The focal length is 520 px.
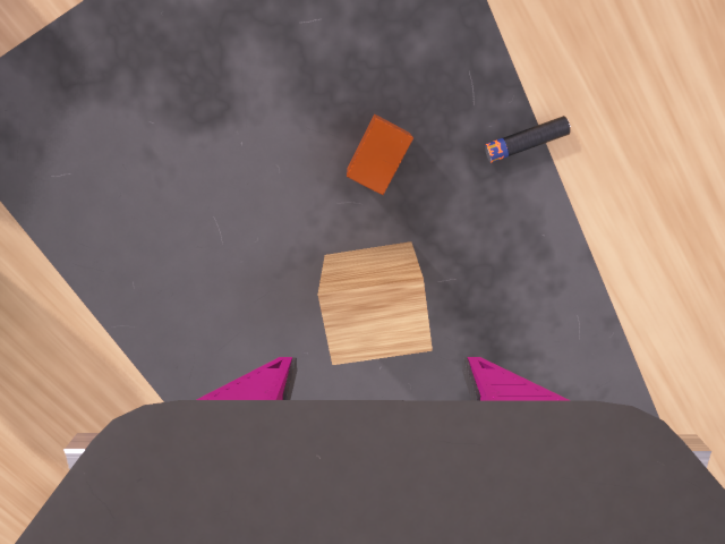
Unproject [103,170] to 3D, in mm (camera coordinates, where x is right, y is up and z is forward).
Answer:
(-145, 57, 292)

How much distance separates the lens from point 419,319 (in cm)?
26.1

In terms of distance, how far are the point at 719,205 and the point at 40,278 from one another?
0.405 metres

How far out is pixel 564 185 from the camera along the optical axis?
0.299 metres

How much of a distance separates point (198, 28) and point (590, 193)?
232 millimetres

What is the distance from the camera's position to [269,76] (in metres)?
0.275

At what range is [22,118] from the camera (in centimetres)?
28.2

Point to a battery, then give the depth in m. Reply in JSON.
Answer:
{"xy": [528, 138], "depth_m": 0.278}

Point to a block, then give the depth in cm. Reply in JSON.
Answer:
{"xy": [374, 304], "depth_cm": 25.8}

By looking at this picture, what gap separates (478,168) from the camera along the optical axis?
29.4cm

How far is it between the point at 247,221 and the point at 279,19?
0.109m

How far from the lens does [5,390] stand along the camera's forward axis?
0.343 meters

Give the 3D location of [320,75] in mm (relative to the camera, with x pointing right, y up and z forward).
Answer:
(-22, 104, 275)

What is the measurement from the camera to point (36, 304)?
0.322m

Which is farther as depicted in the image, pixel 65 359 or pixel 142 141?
pixel 65 359

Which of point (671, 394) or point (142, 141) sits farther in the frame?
point (671, 394)

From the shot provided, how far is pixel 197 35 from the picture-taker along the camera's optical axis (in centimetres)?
26.8

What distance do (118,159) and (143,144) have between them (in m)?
0.017
